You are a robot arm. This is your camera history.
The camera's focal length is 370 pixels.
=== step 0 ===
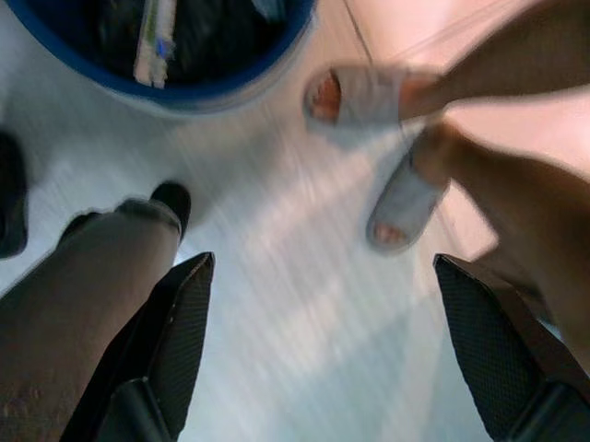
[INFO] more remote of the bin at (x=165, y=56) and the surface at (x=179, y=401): the bin at (x=165, y=56)
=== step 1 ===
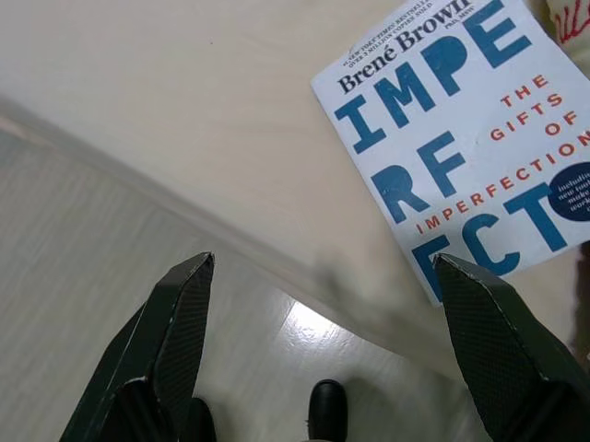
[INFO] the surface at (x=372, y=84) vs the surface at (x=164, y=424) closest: the surface at (x=164, y=424)
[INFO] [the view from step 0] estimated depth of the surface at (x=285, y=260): 638 mm
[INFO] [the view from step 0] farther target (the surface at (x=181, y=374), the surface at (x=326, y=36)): the surface at (x=326, y=36)
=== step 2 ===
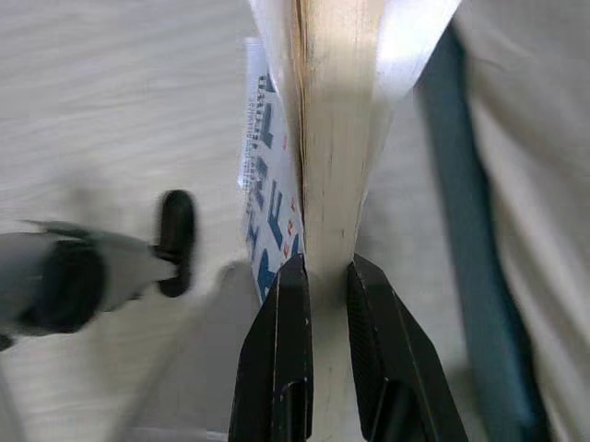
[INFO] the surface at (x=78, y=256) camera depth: 339 mm
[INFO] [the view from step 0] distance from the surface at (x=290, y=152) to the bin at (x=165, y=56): 245 mm
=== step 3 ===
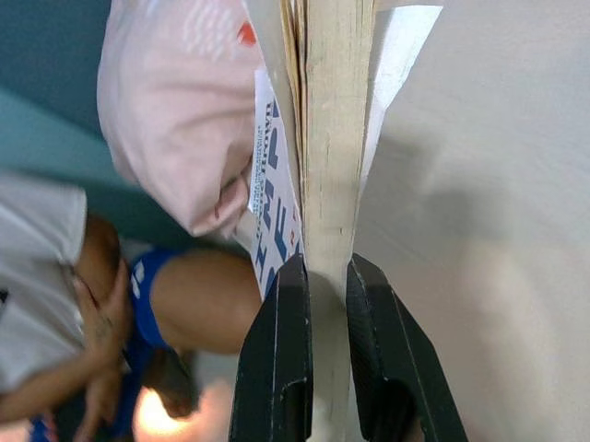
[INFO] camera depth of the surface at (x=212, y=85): 393 mm
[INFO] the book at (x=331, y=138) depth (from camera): 91 mm
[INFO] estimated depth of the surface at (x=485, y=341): 249 mm
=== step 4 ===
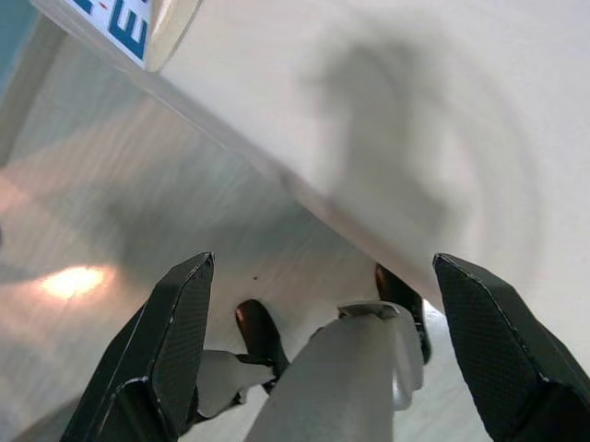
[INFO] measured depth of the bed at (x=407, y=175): 174 mm
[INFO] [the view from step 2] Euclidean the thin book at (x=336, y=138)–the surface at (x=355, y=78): 14 mm
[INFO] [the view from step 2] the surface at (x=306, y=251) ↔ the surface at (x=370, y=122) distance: 35 mm
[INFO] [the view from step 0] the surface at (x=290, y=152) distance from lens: 617 mm
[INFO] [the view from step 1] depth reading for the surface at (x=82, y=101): 334 mm
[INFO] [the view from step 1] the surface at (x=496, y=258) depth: 204 mm
